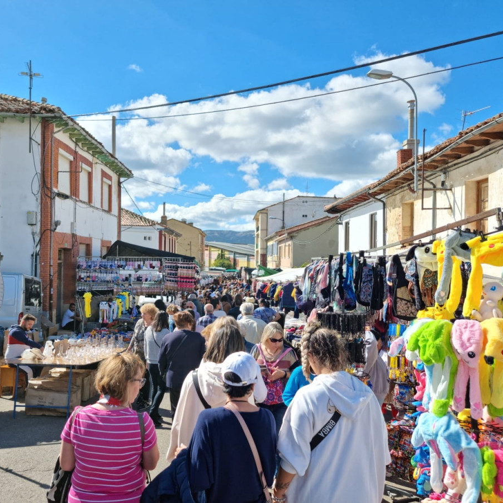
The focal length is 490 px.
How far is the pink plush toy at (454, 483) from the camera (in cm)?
371.7
